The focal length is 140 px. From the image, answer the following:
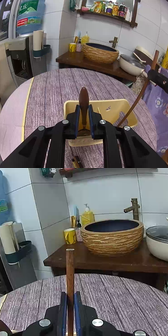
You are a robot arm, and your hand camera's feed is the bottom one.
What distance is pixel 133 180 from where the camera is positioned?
33.78 inches

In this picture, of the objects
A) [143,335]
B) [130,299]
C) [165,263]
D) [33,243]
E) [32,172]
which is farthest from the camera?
[33,243]

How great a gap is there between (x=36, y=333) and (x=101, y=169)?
42.60 inches

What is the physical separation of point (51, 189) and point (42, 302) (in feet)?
2.514

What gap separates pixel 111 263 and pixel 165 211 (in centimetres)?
61.9

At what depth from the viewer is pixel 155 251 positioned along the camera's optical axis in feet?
1.988

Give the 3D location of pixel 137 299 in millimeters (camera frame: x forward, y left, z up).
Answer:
(417, -181, -153)

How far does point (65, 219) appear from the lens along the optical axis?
1.077 meters

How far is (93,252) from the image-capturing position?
0.773 metres

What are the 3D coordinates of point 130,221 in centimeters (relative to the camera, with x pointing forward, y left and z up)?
(87.0, -30.8, 20.7)

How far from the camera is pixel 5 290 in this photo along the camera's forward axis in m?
0.787

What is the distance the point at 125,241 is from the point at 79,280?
298 millimetres

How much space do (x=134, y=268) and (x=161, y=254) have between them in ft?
0.483

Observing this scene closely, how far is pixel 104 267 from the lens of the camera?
0.682 meters

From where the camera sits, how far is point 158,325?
30.5 centimetres

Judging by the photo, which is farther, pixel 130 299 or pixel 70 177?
pixel 70 177

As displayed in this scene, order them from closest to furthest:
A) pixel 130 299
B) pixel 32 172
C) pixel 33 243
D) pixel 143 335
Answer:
pixel 143 335, pixel 130 299, pixel 32 172, pixel 33 243

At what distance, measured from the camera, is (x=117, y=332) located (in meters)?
0.067

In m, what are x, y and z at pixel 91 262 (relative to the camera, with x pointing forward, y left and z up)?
(0.706, -0.040, -0.055)

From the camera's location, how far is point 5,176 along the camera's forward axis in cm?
73.4

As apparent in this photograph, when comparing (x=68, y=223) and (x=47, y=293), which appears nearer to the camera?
(x=47, y=293)

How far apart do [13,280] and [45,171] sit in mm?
736

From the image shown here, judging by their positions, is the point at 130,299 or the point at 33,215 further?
the point at 33,215
